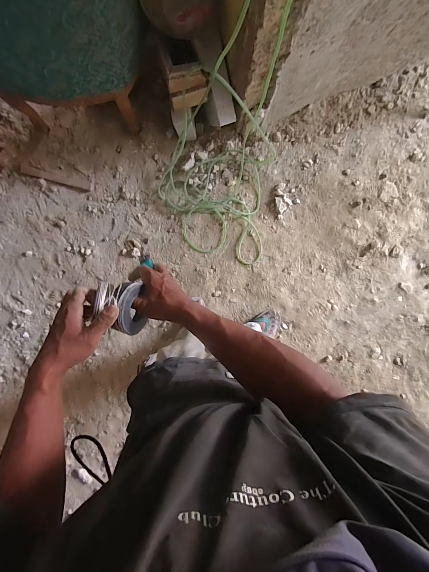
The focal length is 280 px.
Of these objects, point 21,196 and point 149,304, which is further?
point 21,196

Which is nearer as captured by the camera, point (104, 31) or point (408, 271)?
point (104, 31)

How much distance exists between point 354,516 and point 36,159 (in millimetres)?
1598

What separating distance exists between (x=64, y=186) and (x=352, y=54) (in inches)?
49.89

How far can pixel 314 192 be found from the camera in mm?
1341

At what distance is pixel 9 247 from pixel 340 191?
1584 mm

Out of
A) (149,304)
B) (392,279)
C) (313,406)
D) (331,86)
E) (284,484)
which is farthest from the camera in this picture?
(392,279)

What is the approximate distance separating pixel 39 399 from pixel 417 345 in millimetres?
1626

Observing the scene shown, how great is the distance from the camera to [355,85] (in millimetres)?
1245

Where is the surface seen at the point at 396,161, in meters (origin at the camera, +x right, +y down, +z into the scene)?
(0.883, -0.604, 1.344)

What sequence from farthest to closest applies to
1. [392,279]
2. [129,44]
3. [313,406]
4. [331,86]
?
[392,279] → [331,86] → [129,44] → [313,406]

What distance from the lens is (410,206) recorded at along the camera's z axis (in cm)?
136.9

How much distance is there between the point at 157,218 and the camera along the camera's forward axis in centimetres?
133.0

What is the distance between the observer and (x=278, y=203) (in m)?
1.334

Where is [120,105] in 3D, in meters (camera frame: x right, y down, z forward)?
(-0.363, -0.698, 1.073)

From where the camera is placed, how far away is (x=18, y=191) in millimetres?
1262

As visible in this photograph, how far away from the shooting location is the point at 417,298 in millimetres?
1388

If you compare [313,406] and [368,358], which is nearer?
[313,406]

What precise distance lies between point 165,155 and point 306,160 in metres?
0.668

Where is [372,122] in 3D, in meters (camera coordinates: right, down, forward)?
(0.749, -0.778, 1.311)

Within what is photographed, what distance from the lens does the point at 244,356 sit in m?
0.386

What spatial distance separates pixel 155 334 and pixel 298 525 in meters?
1.255

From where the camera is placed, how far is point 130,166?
1.303 m
